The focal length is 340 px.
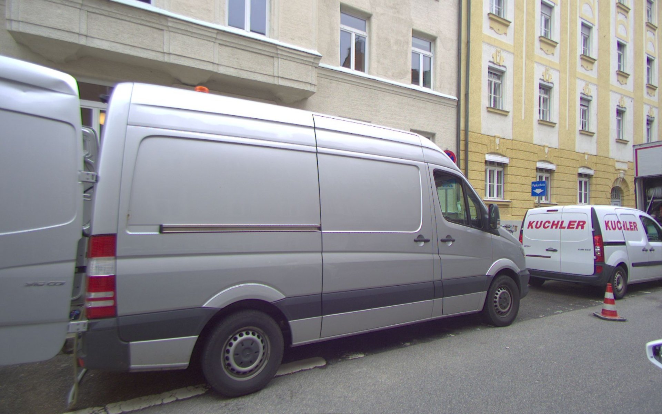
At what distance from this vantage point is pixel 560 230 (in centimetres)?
686

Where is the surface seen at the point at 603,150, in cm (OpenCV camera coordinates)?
(1521, -321, 1915)

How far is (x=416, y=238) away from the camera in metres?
3.89

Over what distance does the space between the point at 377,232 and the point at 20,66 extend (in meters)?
3.14

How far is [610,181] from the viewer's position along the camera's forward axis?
2001 centimetres

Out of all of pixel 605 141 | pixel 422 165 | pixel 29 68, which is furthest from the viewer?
pixel 605 141

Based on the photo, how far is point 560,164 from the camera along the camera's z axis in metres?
17.1

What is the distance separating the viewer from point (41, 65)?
2.40 meters

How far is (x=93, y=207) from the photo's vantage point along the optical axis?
8.03ft

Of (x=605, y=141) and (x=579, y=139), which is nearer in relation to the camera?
(x=579, y=139)

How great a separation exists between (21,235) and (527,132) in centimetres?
1786

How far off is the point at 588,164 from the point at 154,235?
872 inches

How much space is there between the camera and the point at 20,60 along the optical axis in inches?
91.3

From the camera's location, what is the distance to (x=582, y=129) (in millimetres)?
18095

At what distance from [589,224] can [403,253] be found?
16.0ft

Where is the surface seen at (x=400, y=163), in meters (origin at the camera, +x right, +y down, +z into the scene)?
(0.80, -0.53, 4.03)

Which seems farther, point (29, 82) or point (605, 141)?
point (605, 141)

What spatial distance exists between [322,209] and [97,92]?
2182mm

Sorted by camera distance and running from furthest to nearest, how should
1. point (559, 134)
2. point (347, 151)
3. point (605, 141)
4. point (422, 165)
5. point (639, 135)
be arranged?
point (639, 135), point (605, 141), point (559, 134), point (422, 165), point (347, 151)

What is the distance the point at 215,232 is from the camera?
283 cm

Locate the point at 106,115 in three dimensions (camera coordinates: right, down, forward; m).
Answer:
(-1.73, -0.68, 2.57)

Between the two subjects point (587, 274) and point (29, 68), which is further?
point (587, 274)

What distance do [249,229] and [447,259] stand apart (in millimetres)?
2481
